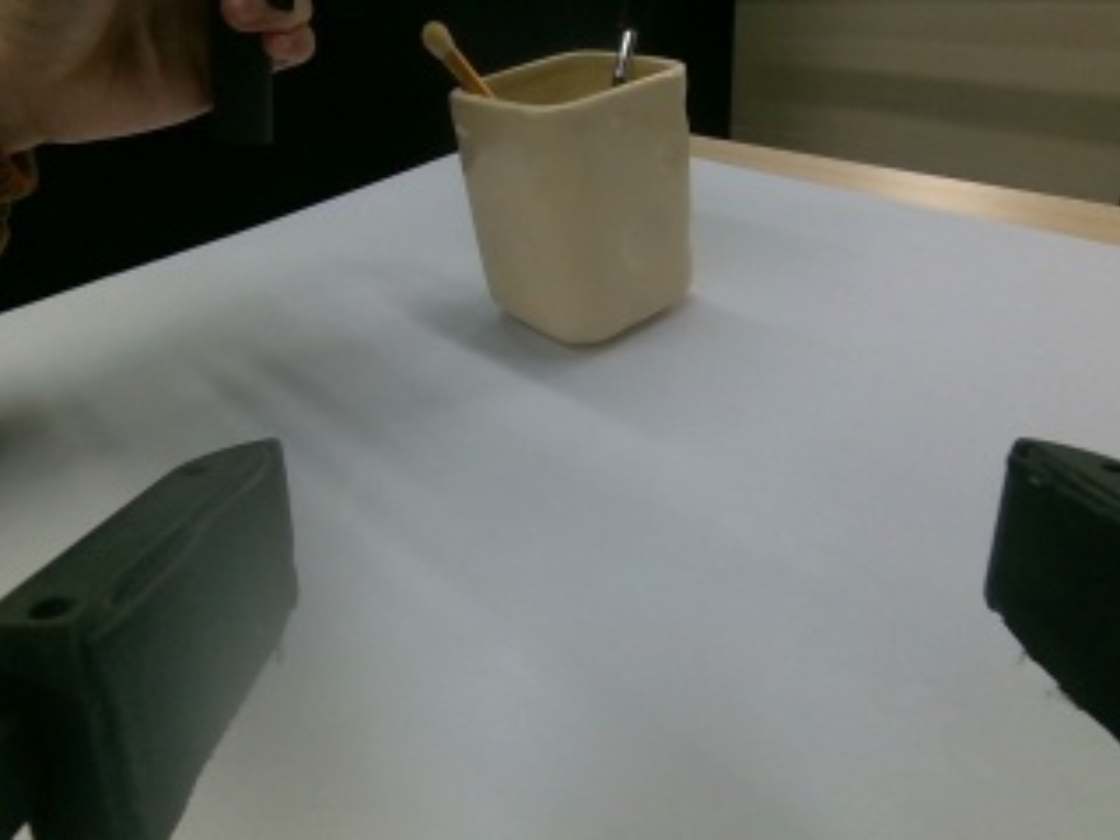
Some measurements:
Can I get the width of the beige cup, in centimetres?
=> 9.7
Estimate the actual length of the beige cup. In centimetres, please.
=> 13.7
